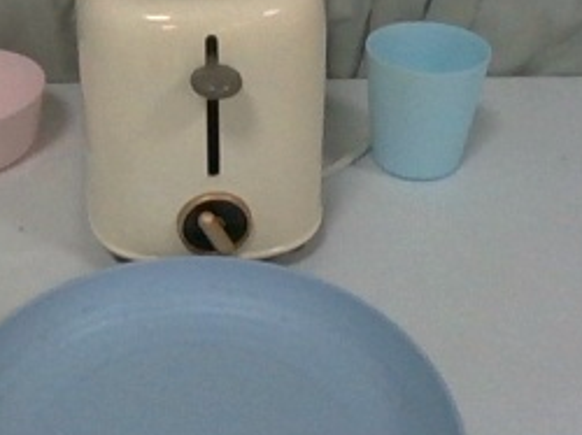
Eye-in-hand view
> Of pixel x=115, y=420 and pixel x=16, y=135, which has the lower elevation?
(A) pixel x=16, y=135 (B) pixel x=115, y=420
B
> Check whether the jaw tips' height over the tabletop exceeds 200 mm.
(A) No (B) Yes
B
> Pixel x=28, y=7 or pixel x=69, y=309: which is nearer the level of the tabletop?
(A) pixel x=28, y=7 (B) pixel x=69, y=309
B
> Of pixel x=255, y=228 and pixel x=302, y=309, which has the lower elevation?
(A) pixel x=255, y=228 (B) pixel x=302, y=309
B
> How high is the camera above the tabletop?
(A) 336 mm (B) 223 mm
A
